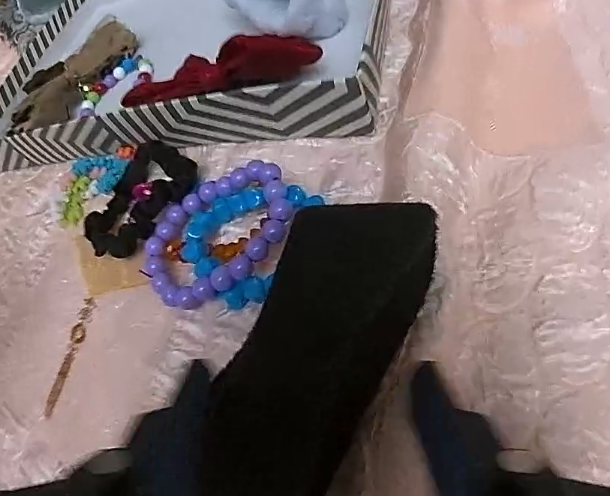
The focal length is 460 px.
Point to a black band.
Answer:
(321, 368)

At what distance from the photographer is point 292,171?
210 mm

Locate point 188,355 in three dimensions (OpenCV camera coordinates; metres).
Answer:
(-0.045, 0.042, 0.173)

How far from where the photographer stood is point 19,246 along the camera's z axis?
252mm

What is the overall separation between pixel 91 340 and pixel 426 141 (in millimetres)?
169

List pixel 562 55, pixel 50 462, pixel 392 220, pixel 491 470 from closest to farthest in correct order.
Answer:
pixel 491 470, pixel 392 220, pixel 50 462, pixel 562 55

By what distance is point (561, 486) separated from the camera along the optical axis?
0.07 metres

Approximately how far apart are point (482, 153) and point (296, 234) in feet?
0.29

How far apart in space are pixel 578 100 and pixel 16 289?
1.027 feet

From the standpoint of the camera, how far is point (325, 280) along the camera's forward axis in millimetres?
128

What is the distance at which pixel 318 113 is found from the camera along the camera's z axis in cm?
20.1

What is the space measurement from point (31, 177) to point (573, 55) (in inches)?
13.97

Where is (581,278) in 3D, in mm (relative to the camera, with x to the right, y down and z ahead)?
(95, 10, 139)

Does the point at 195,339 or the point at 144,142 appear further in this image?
the point at 144,142

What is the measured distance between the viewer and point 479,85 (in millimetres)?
188

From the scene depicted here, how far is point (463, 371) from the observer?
5.37 inches

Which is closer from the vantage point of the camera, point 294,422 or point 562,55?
point 294,422

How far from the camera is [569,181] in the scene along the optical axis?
0.16 m
